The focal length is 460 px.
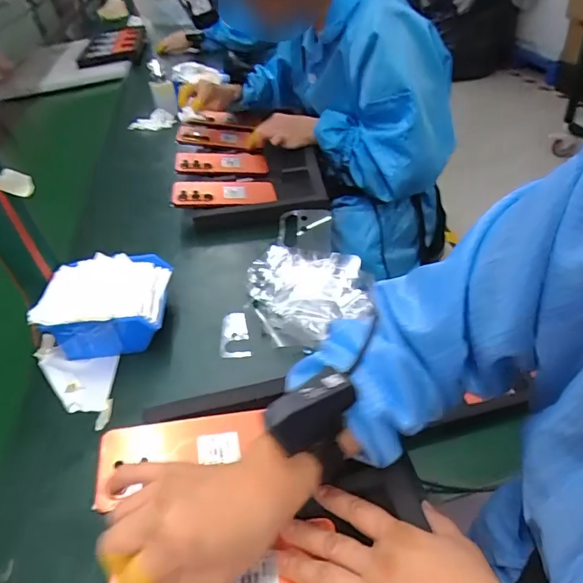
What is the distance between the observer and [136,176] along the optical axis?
34.33 inches

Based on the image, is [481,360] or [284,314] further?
[284,314]

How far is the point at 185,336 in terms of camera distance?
1.919 ft

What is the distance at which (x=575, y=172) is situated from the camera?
9.79 inches

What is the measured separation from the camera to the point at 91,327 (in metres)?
0.52

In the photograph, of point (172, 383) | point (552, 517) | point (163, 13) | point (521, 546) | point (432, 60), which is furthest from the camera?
point (163, 13)

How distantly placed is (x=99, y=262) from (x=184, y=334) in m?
0.14

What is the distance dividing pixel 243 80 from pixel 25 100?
94.1 cm

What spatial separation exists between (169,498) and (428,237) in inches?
33.59

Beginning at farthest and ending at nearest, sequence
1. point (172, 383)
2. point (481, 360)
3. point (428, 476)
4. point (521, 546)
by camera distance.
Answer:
point (428, 476), point (172, 383), point (521, 546), point (481, 360)

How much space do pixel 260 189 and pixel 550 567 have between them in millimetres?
643

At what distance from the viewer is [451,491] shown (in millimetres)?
622

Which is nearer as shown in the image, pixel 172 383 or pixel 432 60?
pixel 172 383

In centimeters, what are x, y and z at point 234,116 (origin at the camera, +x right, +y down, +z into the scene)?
(-12.5, -38.4, 101.5)

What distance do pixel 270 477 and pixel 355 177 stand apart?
2.201ft

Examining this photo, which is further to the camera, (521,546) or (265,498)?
(521,546)

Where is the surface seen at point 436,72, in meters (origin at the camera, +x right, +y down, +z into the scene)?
(0.238, -0.361, 0.763)

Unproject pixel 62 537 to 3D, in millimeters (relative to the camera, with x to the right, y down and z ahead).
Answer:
(-202, 217, 408)

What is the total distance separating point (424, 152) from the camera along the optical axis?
787 millimetres

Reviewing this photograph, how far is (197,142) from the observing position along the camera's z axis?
0.91m

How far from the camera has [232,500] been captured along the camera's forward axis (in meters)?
0.30

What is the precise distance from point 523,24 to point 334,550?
2471 millimetres

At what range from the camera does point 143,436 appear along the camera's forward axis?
423 mm
